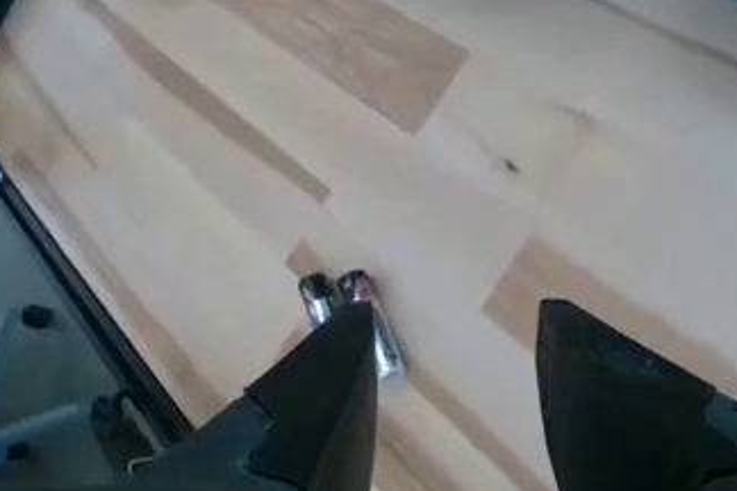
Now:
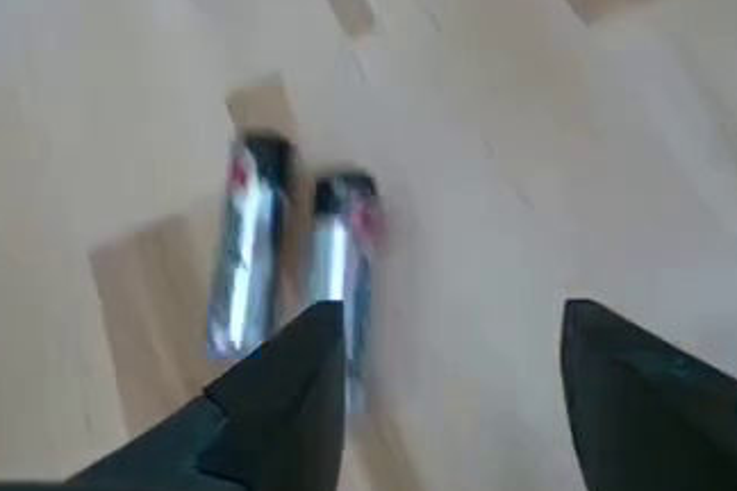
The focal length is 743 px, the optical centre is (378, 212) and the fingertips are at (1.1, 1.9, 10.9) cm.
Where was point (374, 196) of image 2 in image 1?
[366, 279]
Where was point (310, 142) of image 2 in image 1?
[330, 268]
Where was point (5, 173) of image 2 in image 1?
[215, 352]
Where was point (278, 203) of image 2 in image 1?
[330, 305]
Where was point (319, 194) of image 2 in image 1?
[341, 291]
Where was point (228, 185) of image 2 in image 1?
[306, 307]
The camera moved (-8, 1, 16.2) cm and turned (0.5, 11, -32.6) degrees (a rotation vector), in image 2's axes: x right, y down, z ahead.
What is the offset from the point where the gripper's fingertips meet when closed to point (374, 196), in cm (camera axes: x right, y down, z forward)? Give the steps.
Same point in image 1: (366, 279)
Lens distortion: small
Corrected for the turn = (366, 279) rotated by (-0.5, -11, 32.6) degrees = (191, 229)
Shift in x = 191 - 374 = -183 px
Pixels from centre = 191 - 378 = -187 px
Depth = (focal length * move right - pixels from centre * move ahead) / shift = (743 * (-8) - (-187) * 16.2) / (-183) = (-5944 - (-3029.4)) / (-183) = -2914.6 / (-183) = 15.9 cm
Right of the camera = (x - centre x) * depth / focal length = (374 - 378) * 15.9 / 743 = -0.1 cm
Down from the camera = (y - centre y) * depth / focal length = (196 - 212) * 15.9 / 743 = -0.3 cm
Offset = (right, down, depth) - fingertips = (-0.1, -0.3, 15.9) - (1.1, 1.9, 10.9) = (-1.2, -2.2, 5.0) cm
Would the fingertips close on that exact spot? no
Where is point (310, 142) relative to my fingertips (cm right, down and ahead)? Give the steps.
Same point in image 1: (330, 268)
Lens distortion: small
Corrected for the turn = (330, 268) rotated by (-0.5, -11, 32.6) degrees = (165, 200)
Shift in x = 165 - 310 = -145 px
Pixels from centre = 165 - 378 = -213 px
Depth = (focal length * move right - pixels from centre * move ahead) / shift = (743 * (-8) - (-213) * 16.2) / (-145) = (-5944 - (-3450.6)) / (-145) = -2493.4 / (-145) = 17.2 cm
Right of the camera = (x - centre x) * depth / focal length = (310 - 378) * 17.2 / 743 = -1.6 cm
Down from the camera = (y - centre y) * depth / focal length = (142 - 212) * 17.2 / 743 = -1.6 cm
Offset = (right, down, depth) - fingertips = (-1.6, -1.6, 17.2) - (1.1, 1.9, 10.9) = (-2.7, -3.5, 6.3) cm
Would the fingertips close on that exact spot? no
